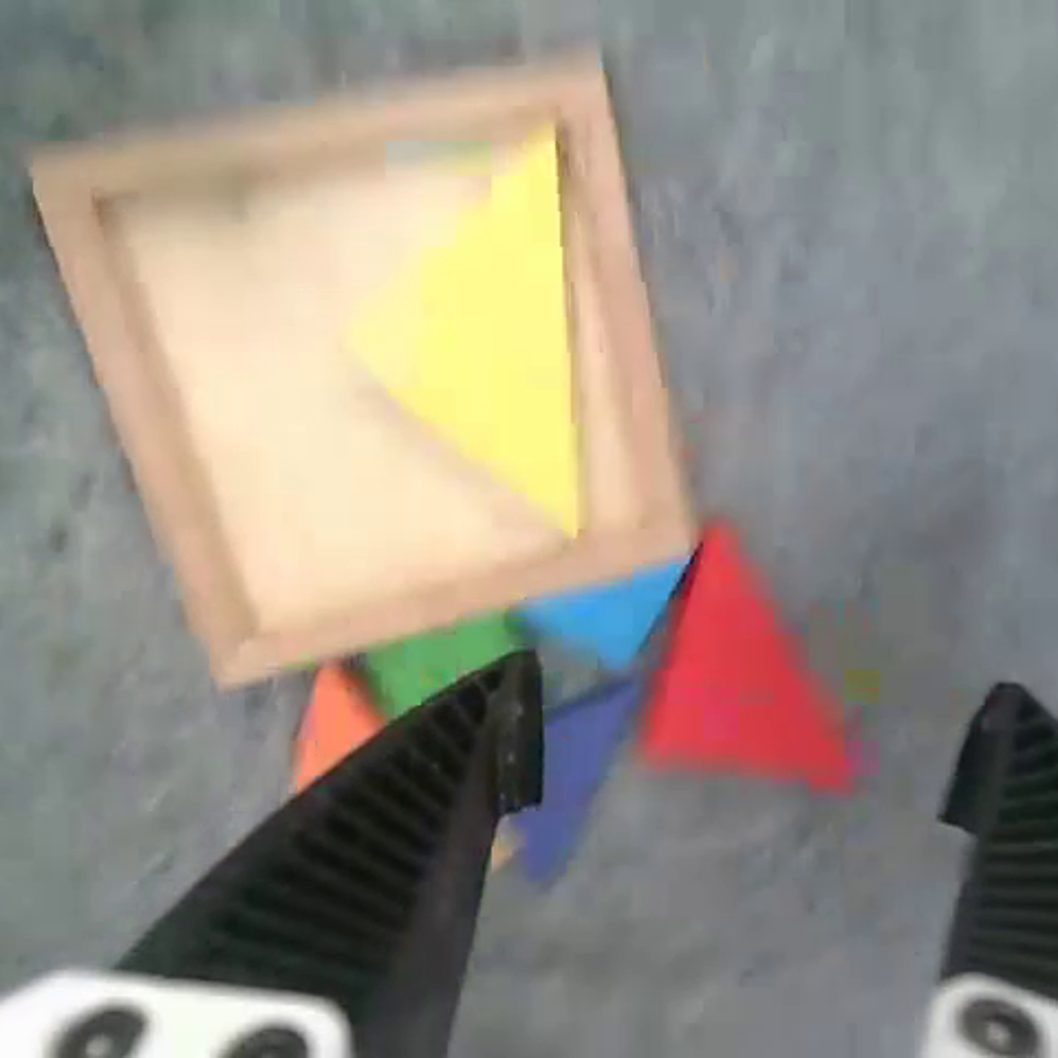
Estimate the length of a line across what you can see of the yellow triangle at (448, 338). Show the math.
Actual size ≈ 5.0 cm
Edge pixels: (352, 346), (568, 330)
Size in the image = √((568 - 352)² + (346 - 330)²) = 217 px
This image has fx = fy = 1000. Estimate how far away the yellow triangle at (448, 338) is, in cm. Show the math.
Depth = focal length × actual size / size in the image = 1000 × 5.0 / 217 = 23.0 cm
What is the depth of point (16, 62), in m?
0.205
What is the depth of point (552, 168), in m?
0.226
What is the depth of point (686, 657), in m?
0.267
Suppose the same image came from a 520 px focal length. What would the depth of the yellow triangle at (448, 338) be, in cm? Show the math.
Depth = focal length × actual size / size in the image = 520 × 5.0 / 217 = 12.0 cm
